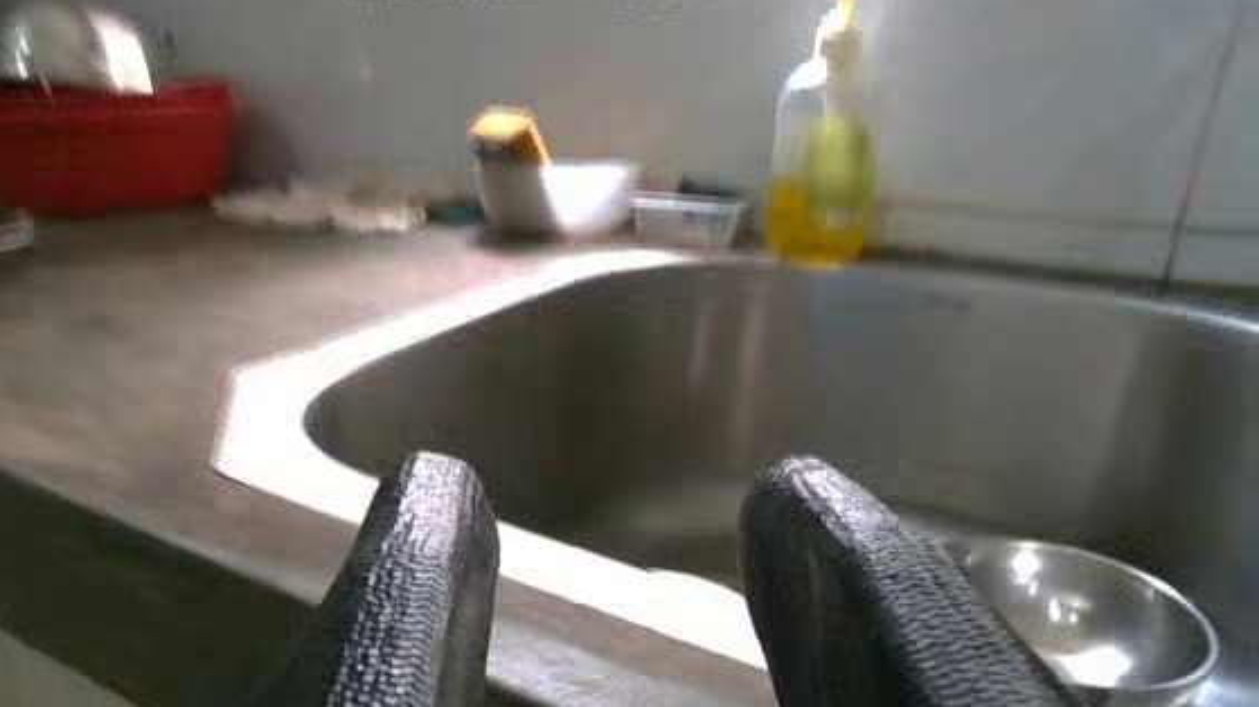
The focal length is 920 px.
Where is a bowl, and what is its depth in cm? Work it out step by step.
Pixel: (1082, 615)
Edges: (986, 536), (1192, 693)
Apparent size = √((1192 - 986)² + (693 - 536)²) = 259 px
Actual size ≈ 14.1 cm
Distance = focal length × actual size / apparent size = 920 × 14.1 / 259 = 50.1 cm
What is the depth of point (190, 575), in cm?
25.7
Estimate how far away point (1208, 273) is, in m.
0.581
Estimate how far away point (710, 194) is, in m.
0.727
